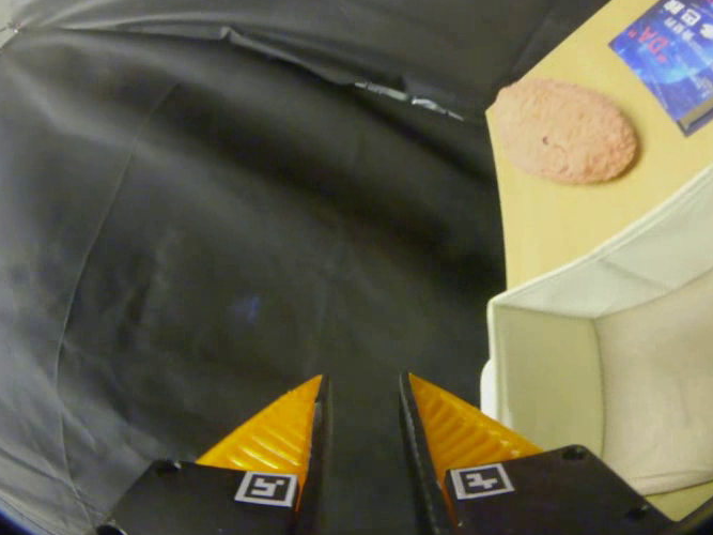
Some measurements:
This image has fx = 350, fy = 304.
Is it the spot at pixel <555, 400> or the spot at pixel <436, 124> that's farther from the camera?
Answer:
the spot at pixel <436, 124>
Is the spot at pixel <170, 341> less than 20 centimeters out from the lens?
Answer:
nope
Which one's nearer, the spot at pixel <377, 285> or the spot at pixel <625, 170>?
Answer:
the spot at pixel <625, 170>
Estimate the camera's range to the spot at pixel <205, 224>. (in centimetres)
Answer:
50 centimeters
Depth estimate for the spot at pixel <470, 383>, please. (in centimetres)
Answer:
56 centimeters
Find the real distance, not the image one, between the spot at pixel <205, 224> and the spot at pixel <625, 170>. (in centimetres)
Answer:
57 centimeters
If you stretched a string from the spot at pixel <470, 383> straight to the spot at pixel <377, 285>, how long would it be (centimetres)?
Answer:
26 centimeters
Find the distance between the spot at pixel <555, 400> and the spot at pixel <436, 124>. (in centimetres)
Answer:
64 centimeters
